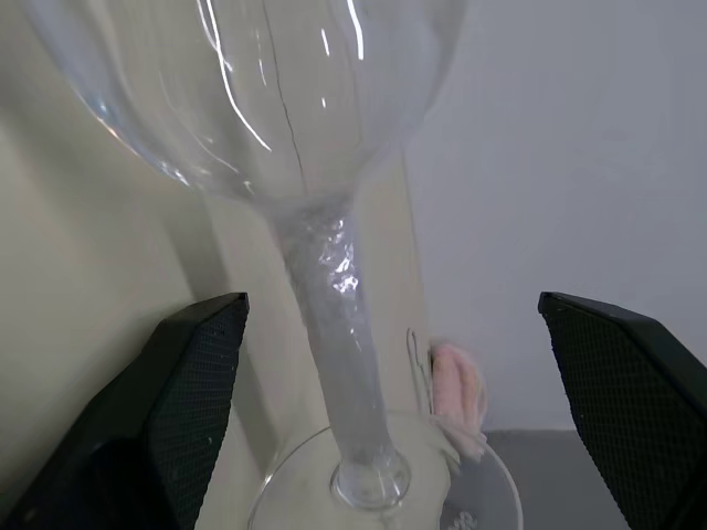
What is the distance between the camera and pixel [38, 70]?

about 0.066 meters

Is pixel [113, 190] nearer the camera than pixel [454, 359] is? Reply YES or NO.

YES

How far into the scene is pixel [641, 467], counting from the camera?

about 0.067 meters

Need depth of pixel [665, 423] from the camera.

about 0.062 meters

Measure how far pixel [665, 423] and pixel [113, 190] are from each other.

about 0.098 meters

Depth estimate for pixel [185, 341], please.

about 0.071 meters

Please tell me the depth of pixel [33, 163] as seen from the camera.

about 0.068 meters

